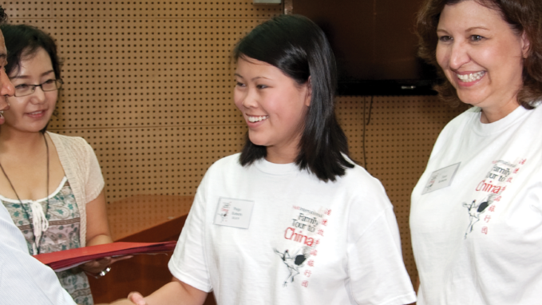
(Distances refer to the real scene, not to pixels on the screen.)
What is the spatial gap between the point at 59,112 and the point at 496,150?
10.2 ft

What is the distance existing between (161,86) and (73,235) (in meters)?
2.01

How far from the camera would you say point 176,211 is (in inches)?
140

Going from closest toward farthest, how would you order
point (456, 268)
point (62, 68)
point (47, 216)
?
1. point (456, 268)
2. point (47, 216)
3. point (62, 68)

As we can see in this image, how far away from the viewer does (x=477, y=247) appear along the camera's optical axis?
1534mm

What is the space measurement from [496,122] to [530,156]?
19 cm

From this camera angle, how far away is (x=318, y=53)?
178 centimetres

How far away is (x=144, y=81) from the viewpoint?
4.19 metres

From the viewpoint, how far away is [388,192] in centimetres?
498

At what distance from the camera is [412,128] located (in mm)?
5005

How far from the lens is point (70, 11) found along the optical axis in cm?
397

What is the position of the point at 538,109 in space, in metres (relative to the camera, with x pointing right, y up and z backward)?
(0.67, 0.11, -1.60)

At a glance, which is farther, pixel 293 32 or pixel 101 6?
pixel 101 6

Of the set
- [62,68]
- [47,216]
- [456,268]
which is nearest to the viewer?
[456,268]

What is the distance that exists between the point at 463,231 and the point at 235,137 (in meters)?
3.01

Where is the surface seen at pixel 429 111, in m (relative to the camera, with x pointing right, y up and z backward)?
(1.25, 0.33, -5.04)

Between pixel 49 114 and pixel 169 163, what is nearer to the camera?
pixel 49 114

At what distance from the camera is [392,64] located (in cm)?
464

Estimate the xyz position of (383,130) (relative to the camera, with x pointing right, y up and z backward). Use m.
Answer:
(0.88, 0.17, -4.93)

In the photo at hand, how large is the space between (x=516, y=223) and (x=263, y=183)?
68cm

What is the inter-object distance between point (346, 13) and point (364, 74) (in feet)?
1.52

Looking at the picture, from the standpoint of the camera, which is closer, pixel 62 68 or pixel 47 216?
pixel 47 216

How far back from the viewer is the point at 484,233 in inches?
59.8
